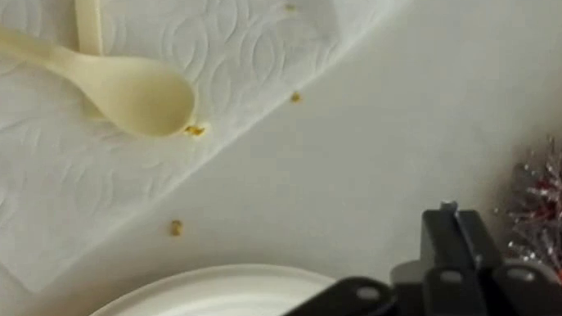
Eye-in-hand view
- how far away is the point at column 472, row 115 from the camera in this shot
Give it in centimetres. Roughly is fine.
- 31 centimetres
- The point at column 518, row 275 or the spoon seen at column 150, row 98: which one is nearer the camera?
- the point at column 518, row 275
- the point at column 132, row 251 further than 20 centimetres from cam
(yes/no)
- yes
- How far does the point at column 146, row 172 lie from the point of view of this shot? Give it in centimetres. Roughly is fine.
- 29 centimetres
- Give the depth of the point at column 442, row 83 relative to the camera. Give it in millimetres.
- 308 millimetres
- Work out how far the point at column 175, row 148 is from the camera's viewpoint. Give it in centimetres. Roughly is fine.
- 29 centimetres
